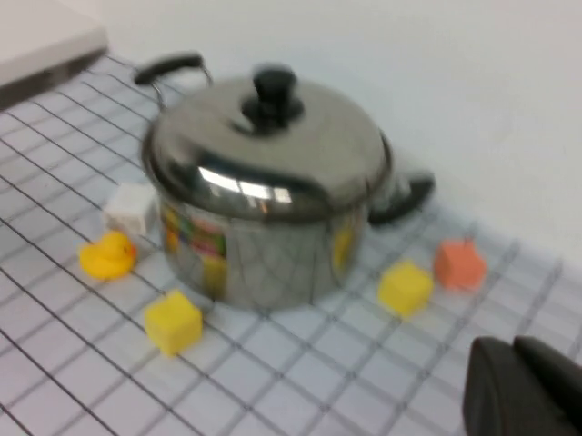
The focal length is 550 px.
**Question:** how far away is the pot at (x=263, y=246) from the camera in this shot
In cm, please.
**Answer:** 42.9

**Question:** How far into the scene is pixel (x=397, y=254), counting from the camera, in cm?
**Answer:** 56.0

**Question:** Range to pixel (x=219, y=243), in cm?
**Answer:** 43.5

**Question:** Which is farther out, pixel (x=377, y=153) or pixel (x=393, y=114)?
**Answer:** pixel (x=393, y=114)

